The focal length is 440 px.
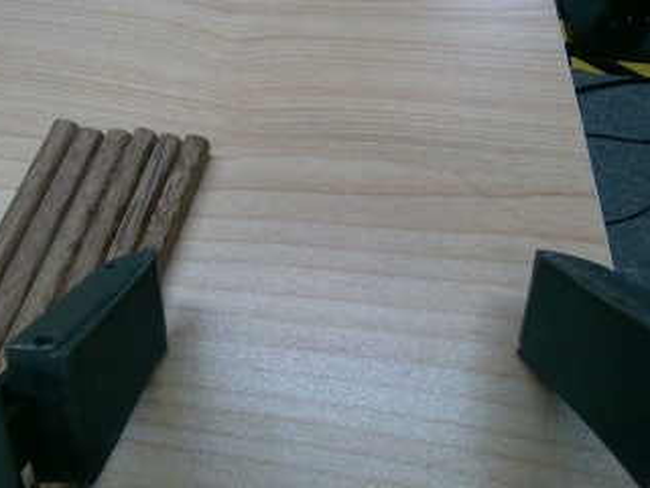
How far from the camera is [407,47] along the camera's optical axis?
0.153 metres

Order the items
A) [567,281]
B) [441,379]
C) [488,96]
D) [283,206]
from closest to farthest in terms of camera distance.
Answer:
[567,281] < [441,379] < [283,206] < [488,96]

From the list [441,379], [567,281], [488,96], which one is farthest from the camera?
[488,96]

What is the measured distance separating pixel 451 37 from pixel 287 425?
138mm

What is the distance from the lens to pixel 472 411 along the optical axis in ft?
0.318

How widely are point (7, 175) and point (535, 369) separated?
147mm

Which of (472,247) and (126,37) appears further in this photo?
(126,37)

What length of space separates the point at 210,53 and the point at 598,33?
4.030ft

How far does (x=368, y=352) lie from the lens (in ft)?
0.335

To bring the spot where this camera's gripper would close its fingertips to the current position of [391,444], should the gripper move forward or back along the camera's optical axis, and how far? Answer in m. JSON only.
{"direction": "back", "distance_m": 0.020}

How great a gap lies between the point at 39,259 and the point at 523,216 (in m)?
0.126

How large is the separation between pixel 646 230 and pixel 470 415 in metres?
0.949

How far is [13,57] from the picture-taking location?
145 millimetres

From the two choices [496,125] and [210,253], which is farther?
[496,125]

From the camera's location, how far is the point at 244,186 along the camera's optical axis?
0.122m

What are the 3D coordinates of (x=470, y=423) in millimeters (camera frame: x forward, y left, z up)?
(96, -31, -39)

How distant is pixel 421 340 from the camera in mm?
104

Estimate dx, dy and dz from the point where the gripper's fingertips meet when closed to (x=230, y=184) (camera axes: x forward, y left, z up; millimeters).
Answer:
(10, 30, 25)

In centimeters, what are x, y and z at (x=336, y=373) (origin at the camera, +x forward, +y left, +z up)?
(10.0, -0.2, -2.9)

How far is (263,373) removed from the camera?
3.88 inches

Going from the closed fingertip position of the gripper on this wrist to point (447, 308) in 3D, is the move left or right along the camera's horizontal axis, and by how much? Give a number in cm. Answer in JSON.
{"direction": "right", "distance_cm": 2.6}

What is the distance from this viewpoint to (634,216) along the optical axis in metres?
0.866

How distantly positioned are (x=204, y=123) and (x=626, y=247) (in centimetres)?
91.7

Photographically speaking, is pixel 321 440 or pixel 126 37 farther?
pixel 126 37

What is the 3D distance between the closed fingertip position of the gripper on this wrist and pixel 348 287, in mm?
5

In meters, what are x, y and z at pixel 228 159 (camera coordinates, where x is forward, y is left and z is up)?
(0.127, 0.028, 0.024)

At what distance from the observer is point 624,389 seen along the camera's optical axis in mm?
68
